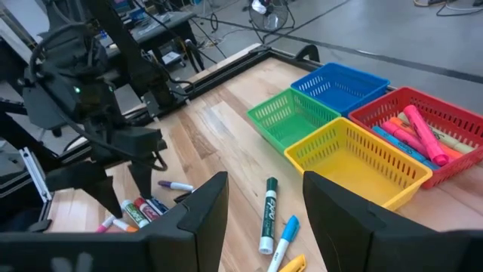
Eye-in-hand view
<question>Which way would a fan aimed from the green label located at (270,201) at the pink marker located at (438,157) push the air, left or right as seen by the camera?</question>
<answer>Right</answer>
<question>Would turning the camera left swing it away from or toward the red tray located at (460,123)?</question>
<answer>Away from</answer>
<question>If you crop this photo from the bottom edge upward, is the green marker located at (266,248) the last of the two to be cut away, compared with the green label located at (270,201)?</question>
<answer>No</answer>
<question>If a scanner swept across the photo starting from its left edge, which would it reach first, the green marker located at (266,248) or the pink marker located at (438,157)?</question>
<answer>The green marker</answer>
